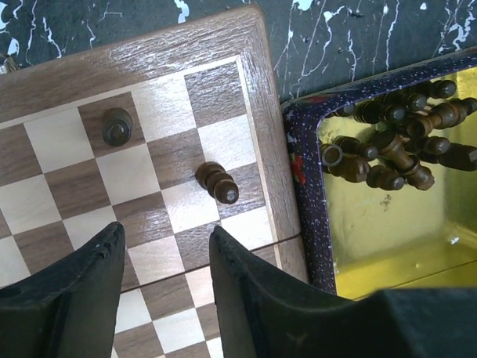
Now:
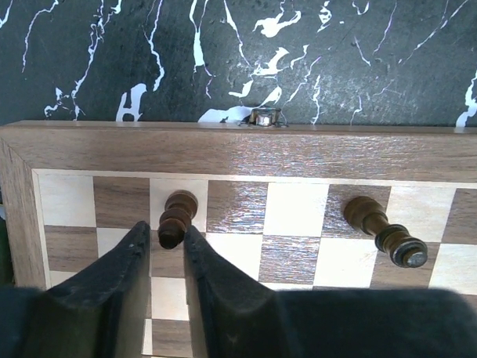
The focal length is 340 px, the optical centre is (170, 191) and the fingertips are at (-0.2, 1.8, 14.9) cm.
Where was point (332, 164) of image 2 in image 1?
[71, 87]
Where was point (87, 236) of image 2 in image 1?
out of view
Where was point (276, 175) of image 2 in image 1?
[25, 114]
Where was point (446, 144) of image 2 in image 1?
[156, 40]
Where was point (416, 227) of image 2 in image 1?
[169, 121]
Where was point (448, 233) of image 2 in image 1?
[198, 116]
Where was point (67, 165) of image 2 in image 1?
out of view
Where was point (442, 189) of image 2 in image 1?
[174, 80]
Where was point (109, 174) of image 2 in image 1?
out of view
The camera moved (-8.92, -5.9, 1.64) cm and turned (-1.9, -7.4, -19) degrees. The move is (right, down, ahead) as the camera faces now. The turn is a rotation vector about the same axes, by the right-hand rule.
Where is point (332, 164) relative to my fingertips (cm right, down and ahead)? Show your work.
In image 1: (71, 87)
Lens distortion: small
Without the rotation = (71, 87) rotated by (1.9, 7.4, 19) degrees = (156, 58)
Parallax in x = 156 − 332 = -176 px
Pixels from centre = 156 − 170 = -14 px
Depth = (focal length × move right − pixels from centre × move ahead) ÷ parallax = (340 × (-8.92) − (-14) × 1.64) ÷ (-176) = (-3032.8 − (-22.96)) ÷ (-176) = -3009.84 ÷ (-176) = 17.1 cm
Right of the camera = (x − centre x) × depth ÷ focal length = (332 − 170) × 17.1 ÷ 340 = 8.1 cm
Down from the camera = (y − centre y) × depth ÷ focal length = (164 − 191) × 17.1 ÷ 340 = -1.4 cm
From the fingertips = (right, down, depth) − fingertips = (8.1, -1.4, 17.1) − (-0.2, 1.8, 14.9) = (8.3, -3.2, 2.2) cm
Between the fingers? no
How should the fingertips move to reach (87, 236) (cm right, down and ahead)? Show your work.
In image 1: out of view, so can't triangulate
Estimated depth ≈ 19.3 cm
Right of the camera = (x − centre x) × depth ÷ focal length = (87 − 170) × 19.3 ÷ 340 = -4.7 cm
Down from the camera = (y − centre y) × depth ÷ focal length = (236 − 191) × 19.3 ÷ 340 = 2.6 cm
From the fingertips = (right, down, depth) − fingertips = (-4.7, 2.6, 19.3) − (-0.2, 1.8, 14.9) = (-4.5, 0.8, 4.4) cm
Between the fingers? no
